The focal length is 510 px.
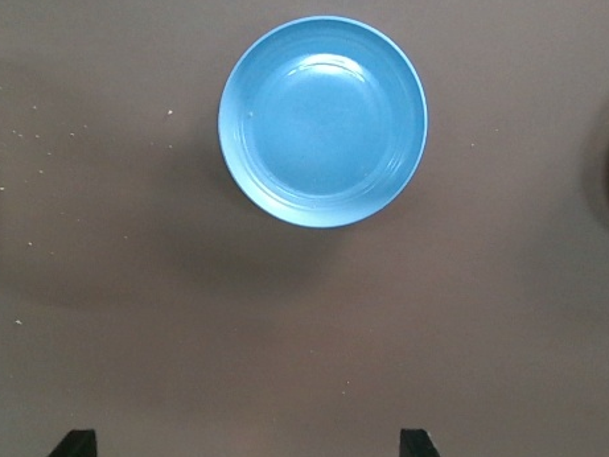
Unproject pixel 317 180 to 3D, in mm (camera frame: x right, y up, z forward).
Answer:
(13, 49, 526)

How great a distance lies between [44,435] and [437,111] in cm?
60.7

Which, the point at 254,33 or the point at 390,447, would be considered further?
the point at 390,447

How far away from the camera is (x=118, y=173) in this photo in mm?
524

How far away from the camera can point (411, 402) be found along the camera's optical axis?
62.2 cm

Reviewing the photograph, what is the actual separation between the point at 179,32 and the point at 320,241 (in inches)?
9.88

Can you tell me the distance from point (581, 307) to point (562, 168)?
0.17 meters

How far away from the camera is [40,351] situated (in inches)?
23.10

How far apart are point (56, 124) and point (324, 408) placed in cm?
44.1

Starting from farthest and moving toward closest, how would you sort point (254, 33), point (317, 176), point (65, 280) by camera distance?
point (65, 280)
point (317, 176)
point (254, 33)

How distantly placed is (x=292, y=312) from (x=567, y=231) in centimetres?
31.0

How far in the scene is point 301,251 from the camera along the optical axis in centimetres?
55.7

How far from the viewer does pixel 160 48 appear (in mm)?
489

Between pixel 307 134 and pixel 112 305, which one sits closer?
pixel 307 134

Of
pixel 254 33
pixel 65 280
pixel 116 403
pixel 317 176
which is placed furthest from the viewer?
pixel 116 403

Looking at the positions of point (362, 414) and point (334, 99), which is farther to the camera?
point (362, 414)

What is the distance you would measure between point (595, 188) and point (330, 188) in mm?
277

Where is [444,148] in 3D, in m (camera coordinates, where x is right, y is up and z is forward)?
(0.141, 0.081, 0.527)

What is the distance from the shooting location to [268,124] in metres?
0.51

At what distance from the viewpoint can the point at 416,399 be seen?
0.62m

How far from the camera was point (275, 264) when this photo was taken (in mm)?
561

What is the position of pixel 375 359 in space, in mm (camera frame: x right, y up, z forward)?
(84, -155, 602)

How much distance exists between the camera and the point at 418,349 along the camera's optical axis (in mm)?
599
